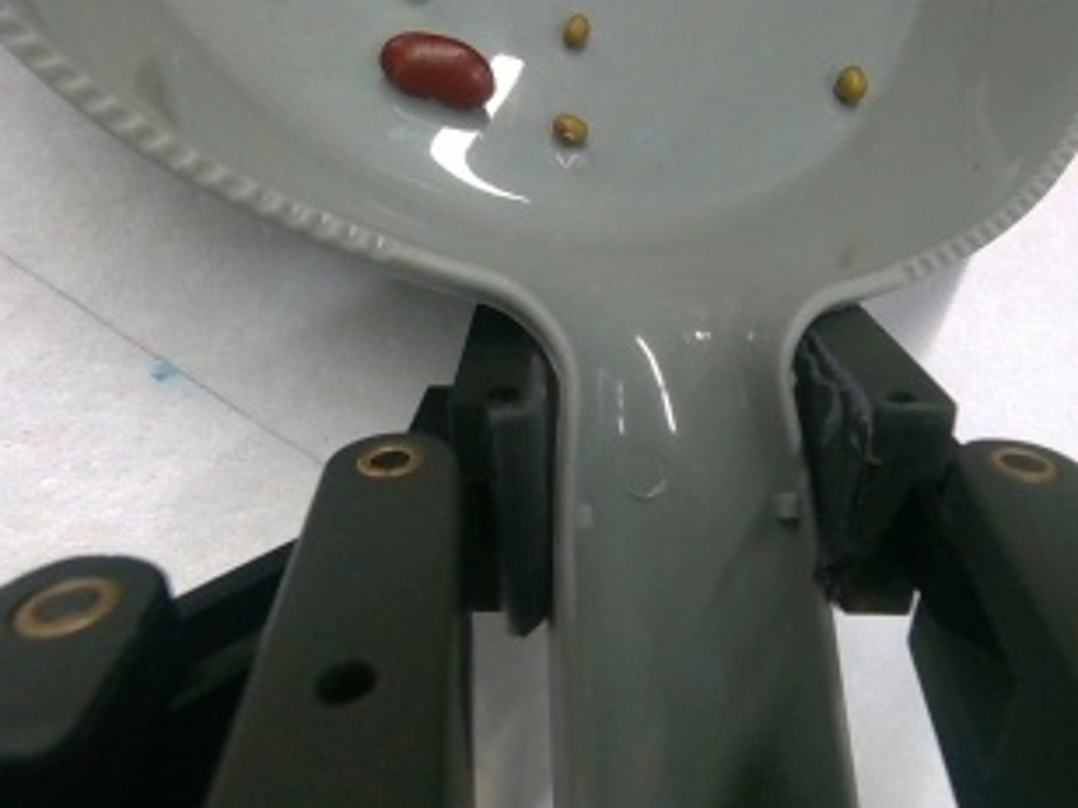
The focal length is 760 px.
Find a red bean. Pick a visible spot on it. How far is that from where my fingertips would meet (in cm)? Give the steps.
Where the fingertips would meet: pixel (646, 387), depth: about 10.8 cm
Red bean: pixel (435, 68), depth: about 10.1 cm
Ahead = object depth - fingertip depth = 10.1 - 10.8 = -0.7 cm
Right of the fingertips: about -2.8 cm
Down from the fingertips: about -4.2 cm
Straight-line distance = sqrt(ahead^2 + right^2 + down^2) = sqrt((-0.7)^2 + (-2.8)^2 + (-4.2)^2) = 5.1 cm
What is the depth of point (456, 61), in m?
0.101
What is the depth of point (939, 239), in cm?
9.7
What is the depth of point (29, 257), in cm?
9.6
